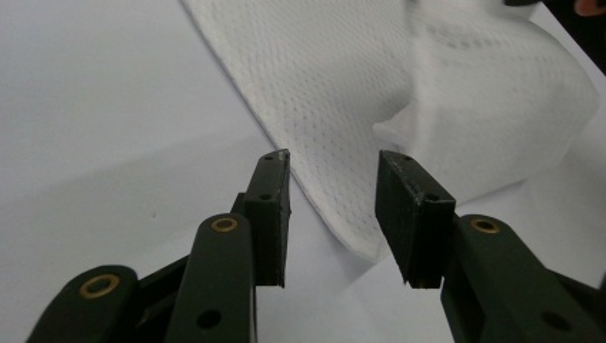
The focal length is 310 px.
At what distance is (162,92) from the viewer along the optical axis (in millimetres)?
155

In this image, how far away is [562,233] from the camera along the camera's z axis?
0.253m

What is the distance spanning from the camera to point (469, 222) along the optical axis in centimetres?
7.4

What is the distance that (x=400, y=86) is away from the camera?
0.772 ft

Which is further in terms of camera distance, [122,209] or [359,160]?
[359,160]

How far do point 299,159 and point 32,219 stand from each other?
4.62 inches

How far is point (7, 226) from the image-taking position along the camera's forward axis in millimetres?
112

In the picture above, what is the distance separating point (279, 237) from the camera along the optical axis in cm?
7.9

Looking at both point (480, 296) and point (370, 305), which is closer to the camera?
point (480, 296)

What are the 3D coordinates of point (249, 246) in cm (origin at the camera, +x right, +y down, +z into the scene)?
(-1.1, 1.6, 6.6)

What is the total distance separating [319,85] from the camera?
0.659 ft

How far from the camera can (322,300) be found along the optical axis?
0.147m

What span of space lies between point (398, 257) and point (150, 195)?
105mm

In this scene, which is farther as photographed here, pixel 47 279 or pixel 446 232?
pixel 47 279

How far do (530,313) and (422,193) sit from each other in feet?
0.111

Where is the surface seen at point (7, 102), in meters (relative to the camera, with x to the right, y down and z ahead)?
(-0.121, -0.029, 0.127)

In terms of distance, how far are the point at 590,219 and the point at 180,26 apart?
0.370 meters

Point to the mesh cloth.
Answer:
(343,93)
